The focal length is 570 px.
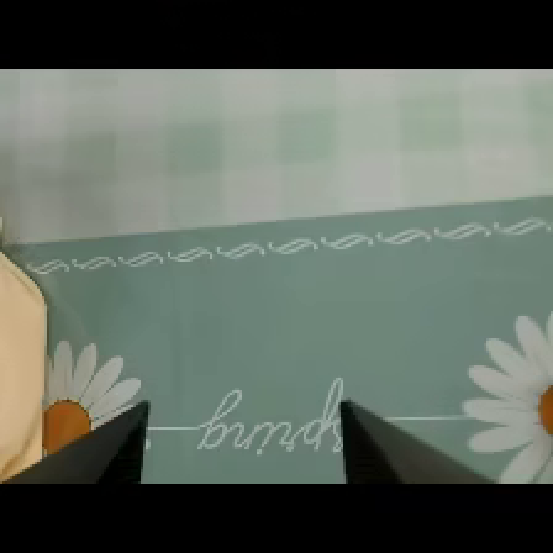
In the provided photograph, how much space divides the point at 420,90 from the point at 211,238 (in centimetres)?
17.1

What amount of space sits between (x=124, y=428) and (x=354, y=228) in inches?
9.73

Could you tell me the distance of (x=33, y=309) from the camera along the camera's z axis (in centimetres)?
39.0

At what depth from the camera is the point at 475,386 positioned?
0.337m

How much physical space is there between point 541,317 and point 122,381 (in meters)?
0.267

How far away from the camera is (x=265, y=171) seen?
0.388 m

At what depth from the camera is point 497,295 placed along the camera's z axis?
34.5 cm

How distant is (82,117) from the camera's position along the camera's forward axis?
42.2cm

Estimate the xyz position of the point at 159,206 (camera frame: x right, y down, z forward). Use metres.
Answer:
(-0.057, -0.071, 0.400)

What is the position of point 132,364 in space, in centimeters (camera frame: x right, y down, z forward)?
(-7.4, 3.9, 38.6)

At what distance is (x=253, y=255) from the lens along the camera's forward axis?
38.1cm

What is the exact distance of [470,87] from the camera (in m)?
0.372

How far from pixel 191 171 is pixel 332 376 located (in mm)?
173

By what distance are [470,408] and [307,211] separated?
0.160 metres

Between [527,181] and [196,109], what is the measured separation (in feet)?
0.742

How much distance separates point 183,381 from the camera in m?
0.376

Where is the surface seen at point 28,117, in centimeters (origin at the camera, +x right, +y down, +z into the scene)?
(-16.0, -14.4, 43.0)

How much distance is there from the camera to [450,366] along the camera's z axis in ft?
1.123
